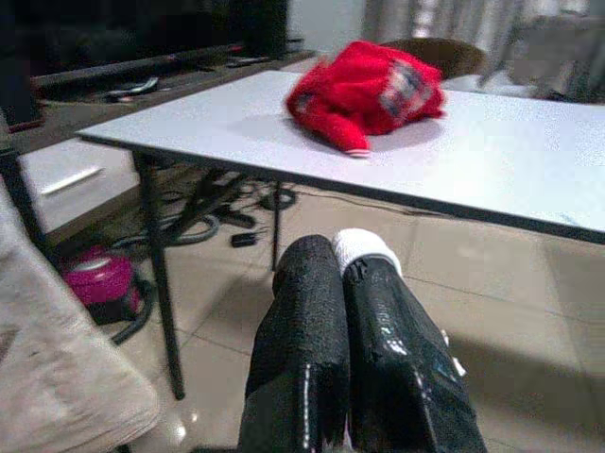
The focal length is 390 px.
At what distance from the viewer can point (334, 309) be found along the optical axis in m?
0.067

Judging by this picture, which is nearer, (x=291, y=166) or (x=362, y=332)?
(x=362, y=332)

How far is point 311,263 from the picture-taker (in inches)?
3.13

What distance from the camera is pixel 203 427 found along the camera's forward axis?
0.890m

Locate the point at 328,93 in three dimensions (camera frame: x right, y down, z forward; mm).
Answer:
(35, -195, 556)

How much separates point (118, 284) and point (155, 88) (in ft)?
1.906

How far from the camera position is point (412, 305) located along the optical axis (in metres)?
0.071

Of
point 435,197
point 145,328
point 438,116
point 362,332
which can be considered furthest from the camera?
point 145,328

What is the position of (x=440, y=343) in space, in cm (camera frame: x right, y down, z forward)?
(2.4, 2.0, 6.6)

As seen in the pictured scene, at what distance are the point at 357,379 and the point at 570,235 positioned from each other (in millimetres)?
444

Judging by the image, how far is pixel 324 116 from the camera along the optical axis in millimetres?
562

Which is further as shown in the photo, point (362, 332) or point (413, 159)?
point (413, 159)

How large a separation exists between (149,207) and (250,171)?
0.265m

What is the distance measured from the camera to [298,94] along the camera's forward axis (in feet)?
1.996

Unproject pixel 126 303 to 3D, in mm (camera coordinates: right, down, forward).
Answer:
(-476, 201, 1024)

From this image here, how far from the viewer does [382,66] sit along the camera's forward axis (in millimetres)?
547

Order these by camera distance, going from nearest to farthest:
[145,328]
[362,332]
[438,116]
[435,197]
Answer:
[362,332]
[435,197]
[438,116]
[145,328]

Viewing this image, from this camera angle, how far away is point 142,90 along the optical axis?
1062 millimetres

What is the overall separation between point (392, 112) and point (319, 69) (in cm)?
13.3

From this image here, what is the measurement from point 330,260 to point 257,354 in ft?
0.088

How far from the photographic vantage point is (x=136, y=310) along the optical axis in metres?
1.091

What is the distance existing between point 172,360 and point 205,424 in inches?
6.98

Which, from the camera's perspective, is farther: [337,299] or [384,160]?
[384,160]
